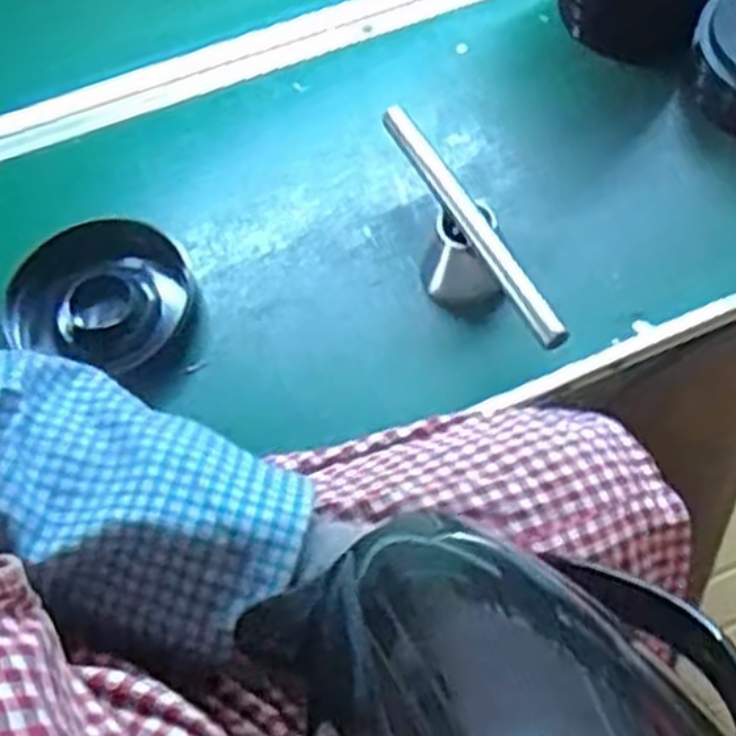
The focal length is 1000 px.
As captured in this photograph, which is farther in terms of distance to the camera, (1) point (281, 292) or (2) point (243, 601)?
(1) point (281, 292)

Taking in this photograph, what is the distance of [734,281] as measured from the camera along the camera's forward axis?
2.156ft

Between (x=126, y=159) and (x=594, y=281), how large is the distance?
355mm

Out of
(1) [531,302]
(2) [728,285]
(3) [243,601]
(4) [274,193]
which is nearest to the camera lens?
(3) [243,601]

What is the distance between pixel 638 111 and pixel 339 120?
22.8cm

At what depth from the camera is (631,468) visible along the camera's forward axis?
56.8cm

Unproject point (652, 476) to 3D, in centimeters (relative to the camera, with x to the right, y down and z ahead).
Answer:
(16.0, 5.8, 57.4)

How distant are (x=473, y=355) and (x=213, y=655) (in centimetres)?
31.1

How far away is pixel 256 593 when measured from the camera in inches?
15.37

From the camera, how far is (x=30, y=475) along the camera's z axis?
40.0 cm

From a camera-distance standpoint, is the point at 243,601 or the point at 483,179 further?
the point at 483,179

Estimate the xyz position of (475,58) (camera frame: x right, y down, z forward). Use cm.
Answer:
(8.6, -24.7, 76.5)

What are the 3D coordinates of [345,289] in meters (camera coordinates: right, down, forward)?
(-0.015, -0.055, 0.678)

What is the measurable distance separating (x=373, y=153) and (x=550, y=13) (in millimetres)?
206

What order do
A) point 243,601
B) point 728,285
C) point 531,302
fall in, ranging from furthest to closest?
point 728,285 → point 531,302 → point 243,601

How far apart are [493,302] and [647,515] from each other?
0.178 metres

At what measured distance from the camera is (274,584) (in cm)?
39.1

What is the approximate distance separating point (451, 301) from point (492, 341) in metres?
0.038

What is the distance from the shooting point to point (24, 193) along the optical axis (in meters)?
0.735

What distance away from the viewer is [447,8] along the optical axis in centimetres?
78.6

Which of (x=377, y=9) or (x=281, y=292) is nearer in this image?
(x=281, y=292)

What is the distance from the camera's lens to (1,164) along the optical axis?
740 mm

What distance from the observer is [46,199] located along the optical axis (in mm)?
726
